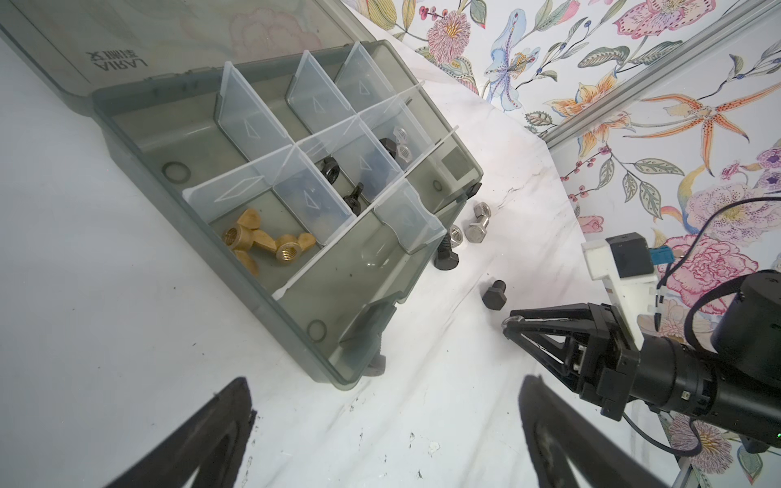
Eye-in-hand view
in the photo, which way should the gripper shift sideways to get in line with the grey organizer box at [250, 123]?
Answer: left
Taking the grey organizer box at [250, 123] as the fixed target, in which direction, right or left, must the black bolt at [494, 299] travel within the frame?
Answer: left
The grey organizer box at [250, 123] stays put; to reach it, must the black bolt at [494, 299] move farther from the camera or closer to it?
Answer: closer
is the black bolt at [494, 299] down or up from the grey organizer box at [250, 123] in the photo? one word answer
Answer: down
